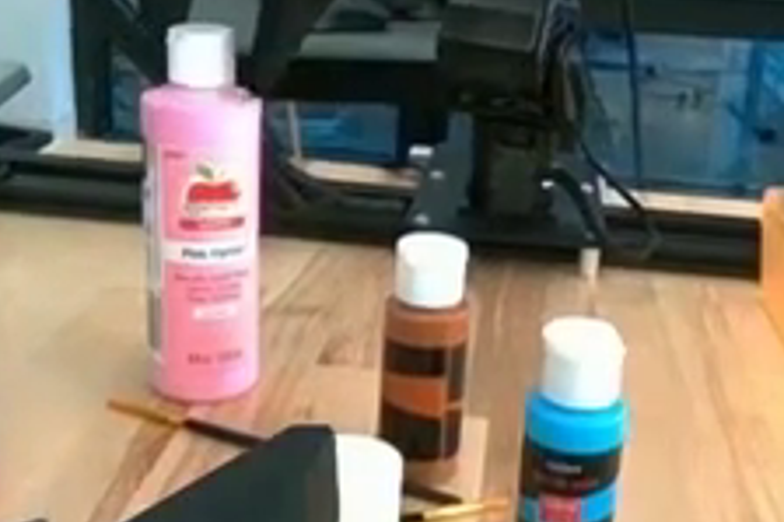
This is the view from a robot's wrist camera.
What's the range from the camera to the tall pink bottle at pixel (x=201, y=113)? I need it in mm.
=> roughly 466 mm
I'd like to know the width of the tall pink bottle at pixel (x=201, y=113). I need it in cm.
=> roughly 4.6 cm
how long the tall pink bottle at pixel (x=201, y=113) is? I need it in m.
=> roughly 0.164 m
